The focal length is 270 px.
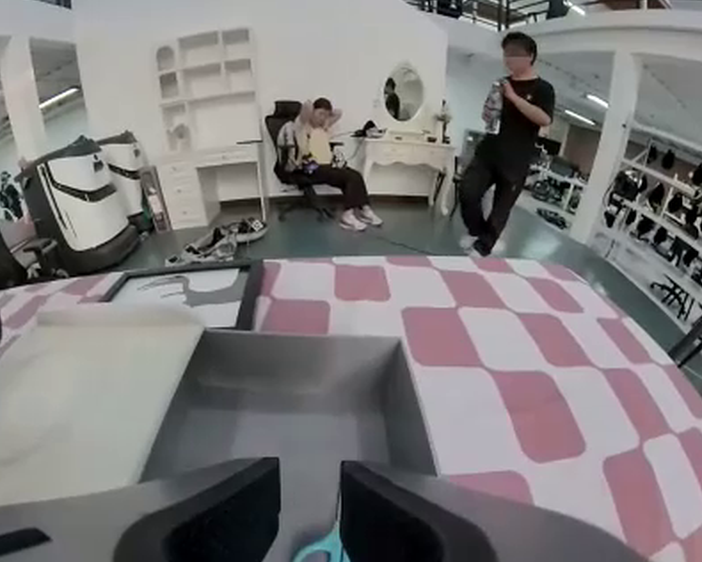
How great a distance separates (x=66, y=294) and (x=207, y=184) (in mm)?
2729

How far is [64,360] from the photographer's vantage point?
3.83 inches

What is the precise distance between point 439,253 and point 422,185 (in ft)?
4.30

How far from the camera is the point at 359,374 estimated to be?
172 mm

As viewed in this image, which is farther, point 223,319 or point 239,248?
point 239,248

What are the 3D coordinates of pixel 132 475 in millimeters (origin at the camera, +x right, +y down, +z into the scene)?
(-82, 72, 65)

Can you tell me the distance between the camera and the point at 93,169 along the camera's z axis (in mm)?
1614

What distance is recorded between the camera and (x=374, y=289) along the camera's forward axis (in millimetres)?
320

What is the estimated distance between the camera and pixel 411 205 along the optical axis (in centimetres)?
328.6

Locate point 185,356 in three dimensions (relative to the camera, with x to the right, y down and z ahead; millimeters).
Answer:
(-84, 37, 118)

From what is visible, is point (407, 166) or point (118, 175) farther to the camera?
point (407, 166)

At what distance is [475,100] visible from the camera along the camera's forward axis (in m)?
4.55

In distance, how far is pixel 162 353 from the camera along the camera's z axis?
11.7 cm

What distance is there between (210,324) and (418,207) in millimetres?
3303

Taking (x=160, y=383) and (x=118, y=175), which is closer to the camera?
(x=160, y=383)

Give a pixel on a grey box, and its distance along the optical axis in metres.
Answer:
(400, 406), 0.144 metres

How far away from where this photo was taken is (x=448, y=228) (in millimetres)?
2750

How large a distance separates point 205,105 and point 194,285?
10.027 feet
